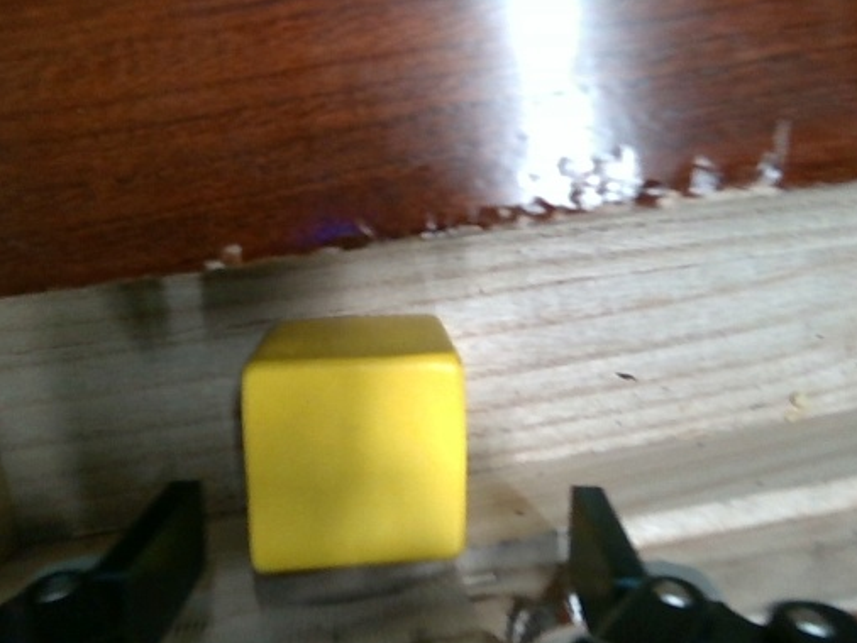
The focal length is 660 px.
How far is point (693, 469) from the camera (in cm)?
19.0
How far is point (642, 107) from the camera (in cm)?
10.5
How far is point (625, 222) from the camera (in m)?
0.198
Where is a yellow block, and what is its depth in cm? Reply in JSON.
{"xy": [351, 442], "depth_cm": 15.4}
